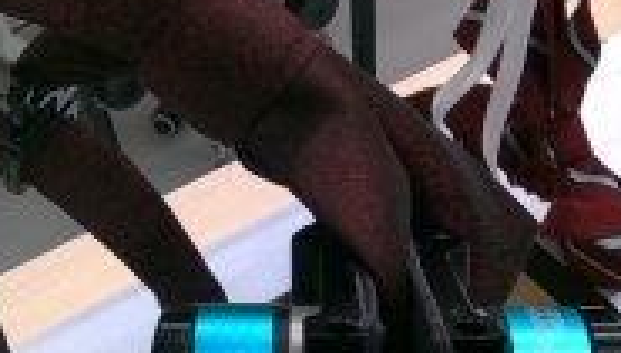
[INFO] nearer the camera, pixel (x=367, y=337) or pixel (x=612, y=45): Pixel (x=367, y=337)
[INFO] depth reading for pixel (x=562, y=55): 0.248 m
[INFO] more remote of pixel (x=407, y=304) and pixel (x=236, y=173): Pixel (x=236, y=173)
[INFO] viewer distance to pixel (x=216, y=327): 0.084 m
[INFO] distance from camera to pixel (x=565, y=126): 0.264 m
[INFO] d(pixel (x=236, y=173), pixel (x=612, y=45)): 0.241 m
